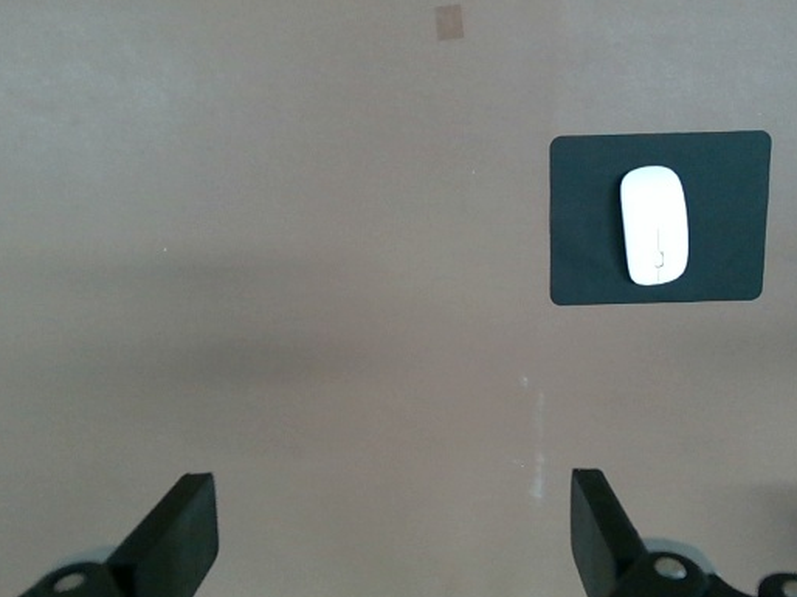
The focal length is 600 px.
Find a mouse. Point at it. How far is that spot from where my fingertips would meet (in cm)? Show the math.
Where the fingertips would meet: at (396, 482), depth ≈ 16.4 cm
Mouse: at (652, 193), depth ≈ 55.3 cm
Ahead = object depth − fingertip depth = 55.3 − 16.4 = 38.9 cm
Right of the fingertips ≈ 21.1 cm
Down from the fingertips ≈ -11.9 cm
Straight-line distance = √(ahead² + right² + down²) = √(38.9² + 21.1² + (-11.9)²) = 45.8 cm
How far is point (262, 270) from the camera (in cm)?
58.3
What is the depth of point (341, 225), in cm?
57.4
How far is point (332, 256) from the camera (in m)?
0.580
